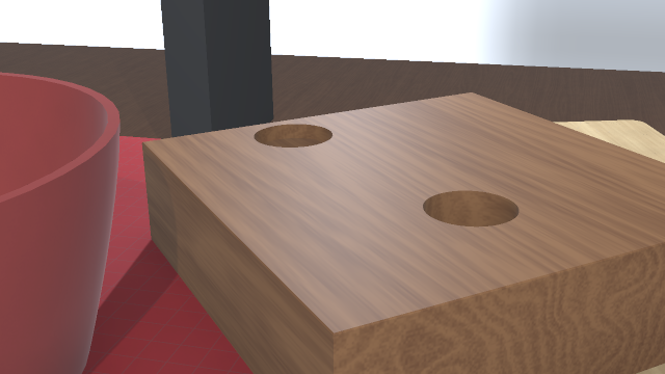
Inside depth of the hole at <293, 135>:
0.8 centimeters
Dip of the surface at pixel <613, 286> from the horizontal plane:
90°
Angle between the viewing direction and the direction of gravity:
69°
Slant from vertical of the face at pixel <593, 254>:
90°
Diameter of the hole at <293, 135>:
4.1 centimeters
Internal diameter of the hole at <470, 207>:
3.9 centimeters
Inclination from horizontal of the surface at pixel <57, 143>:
78°
